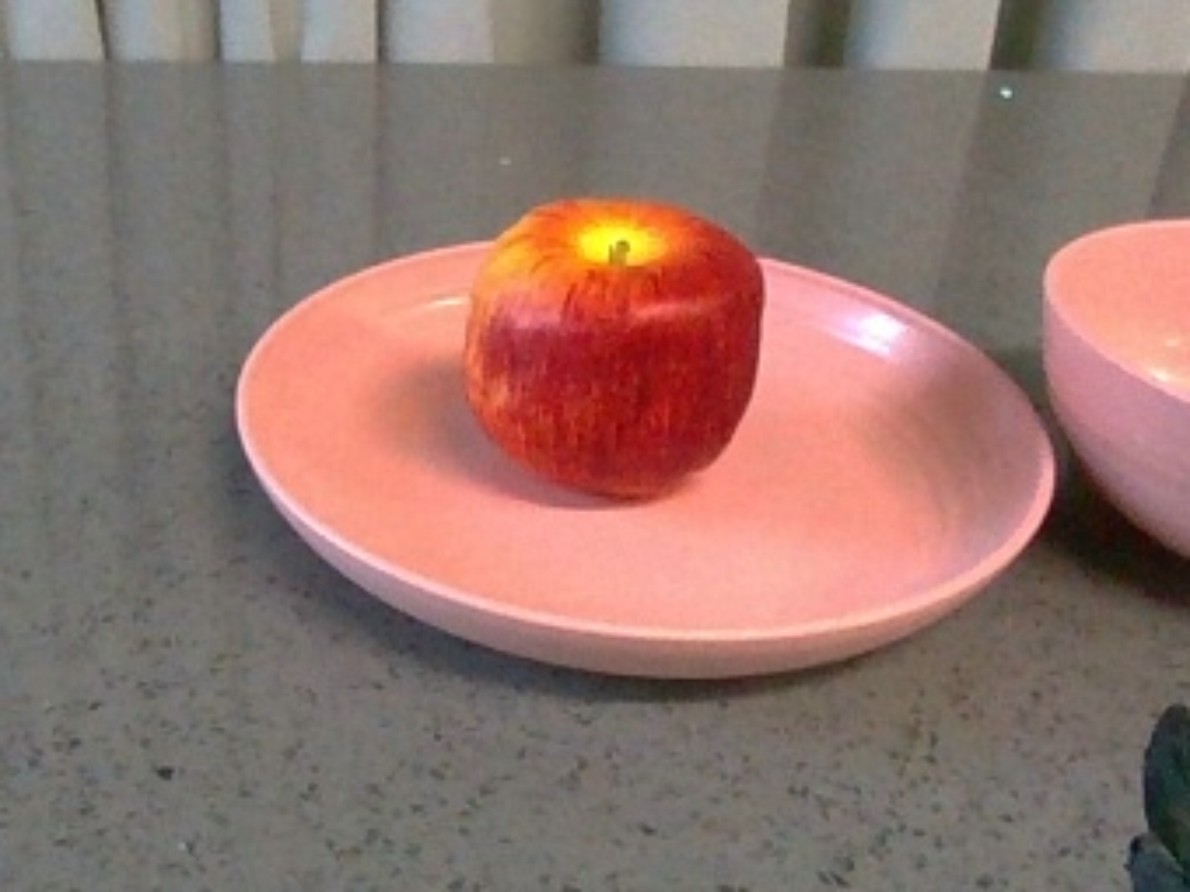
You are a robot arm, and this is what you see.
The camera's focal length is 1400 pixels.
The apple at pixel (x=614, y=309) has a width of 2.7 in.
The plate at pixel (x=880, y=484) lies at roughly 13.9 in from the camera.
